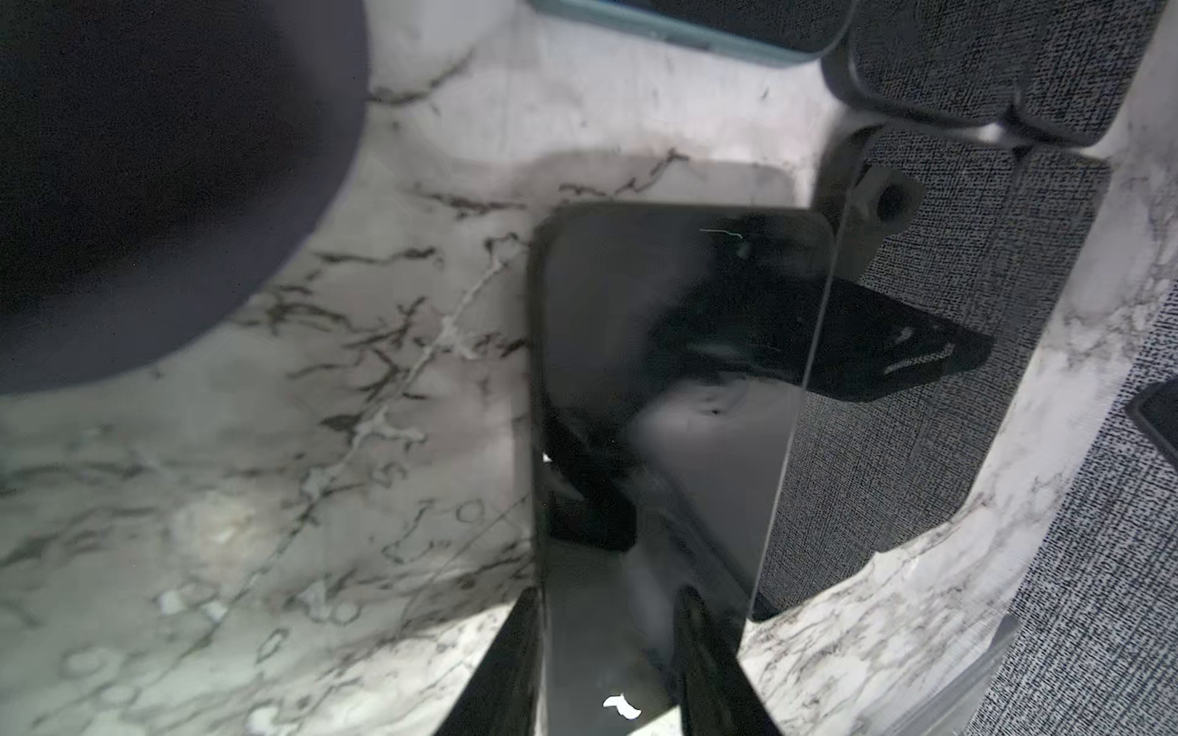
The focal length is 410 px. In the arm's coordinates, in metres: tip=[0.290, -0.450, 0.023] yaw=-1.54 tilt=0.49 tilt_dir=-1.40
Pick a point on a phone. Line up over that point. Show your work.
Phone: pixel (767, 32)
Going straight down, the gripper lands at: (592, 598)
Gap right in the image: about 0.036 m
Gap up in the image: about 0.108 m
Image right, in the arm's axes = (cos(yaw), sin(yaw)) = (cos(-1.54), sin(-1.54)) = (0.031, -1.000)
Image up, in the arm's axes = (-sin(yaw), cos(yaw)) = (1.000, 0.031)
Move = gap right * image right + gap up * image up = 0.036 * (0.031, -1.000) + 0.108 * (1.000, 0.031) = (0.109, -0.033) m
New position = tip + move = (0.290, -0.450) + (0.109, -0.033) = (0.399, -0.483) m
Length of the move = sqrt(0.109^2 + (-0.033)^2) = 0.114 m
Lined up before moving (within 0.02 m)? 0.114 >= 0.02, so no
